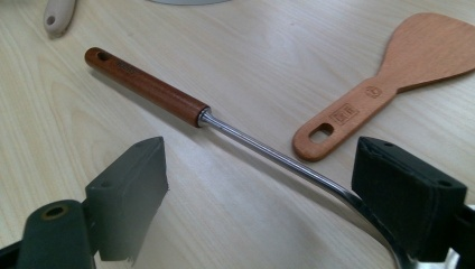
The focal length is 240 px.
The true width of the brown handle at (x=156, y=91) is 1.7 cm.
